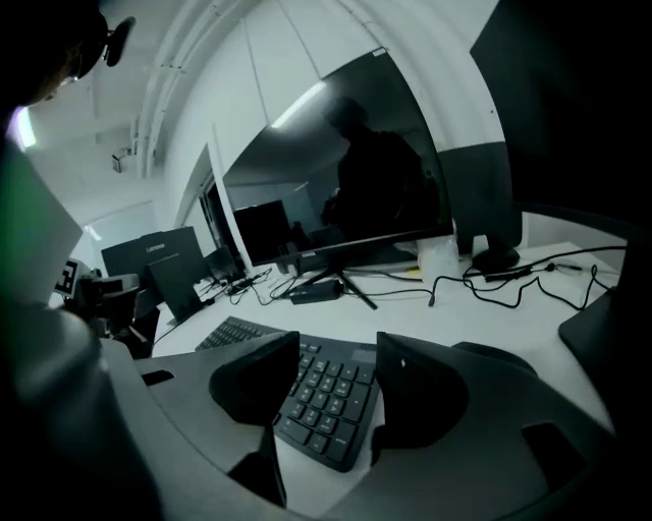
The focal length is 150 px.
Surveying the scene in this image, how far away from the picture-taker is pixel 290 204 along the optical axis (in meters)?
0.350

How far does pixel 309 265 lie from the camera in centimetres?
53.8

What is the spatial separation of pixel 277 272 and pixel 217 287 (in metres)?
0.586

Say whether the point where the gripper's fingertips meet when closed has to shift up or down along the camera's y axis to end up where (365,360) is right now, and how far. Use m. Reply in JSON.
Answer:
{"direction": "down", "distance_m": 0.063}

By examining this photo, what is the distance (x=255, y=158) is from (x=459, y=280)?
0.534 metres

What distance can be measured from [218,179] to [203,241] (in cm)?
130.5

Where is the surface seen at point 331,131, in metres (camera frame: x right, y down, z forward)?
(-0.003, -0.237, 0.239)

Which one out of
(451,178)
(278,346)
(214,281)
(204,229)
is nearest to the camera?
(278,346)

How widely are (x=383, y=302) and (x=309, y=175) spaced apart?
29.8 cm

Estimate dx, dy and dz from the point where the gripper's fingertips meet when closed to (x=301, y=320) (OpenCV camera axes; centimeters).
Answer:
(-6.2, 7.9, 20.9)

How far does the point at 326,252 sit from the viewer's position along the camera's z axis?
0.352 m

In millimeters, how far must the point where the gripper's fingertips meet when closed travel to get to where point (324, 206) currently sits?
260

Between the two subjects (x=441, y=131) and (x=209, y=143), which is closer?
(x=441, y=131)

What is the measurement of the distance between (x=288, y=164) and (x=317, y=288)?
29.9cm

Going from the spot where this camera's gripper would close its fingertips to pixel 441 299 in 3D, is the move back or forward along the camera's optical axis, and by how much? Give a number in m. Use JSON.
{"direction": "forward", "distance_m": 0.120}

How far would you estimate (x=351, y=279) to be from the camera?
1.371ft

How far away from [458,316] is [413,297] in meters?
0.091

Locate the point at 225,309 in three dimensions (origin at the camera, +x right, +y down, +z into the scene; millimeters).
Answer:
(-404, 192, 495)

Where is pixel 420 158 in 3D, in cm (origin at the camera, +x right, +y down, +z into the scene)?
(13.4, -15.5, 19.3)

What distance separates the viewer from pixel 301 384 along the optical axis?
0.147 m

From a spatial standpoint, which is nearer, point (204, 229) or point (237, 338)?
point (237, 338)

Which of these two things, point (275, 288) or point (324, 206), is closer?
point (324, 206)

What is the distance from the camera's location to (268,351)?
6.3 cm

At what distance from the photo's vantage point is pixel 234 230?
2.887 ft

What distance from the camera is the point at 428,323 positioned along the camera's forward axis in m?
0.196

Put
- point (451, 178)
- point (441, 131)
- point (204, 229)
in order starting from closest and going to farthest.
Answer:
1. point (451, 178)
2. point (441, 131)
3. point (204, 229)

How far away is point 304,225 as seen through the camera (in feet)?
1.165
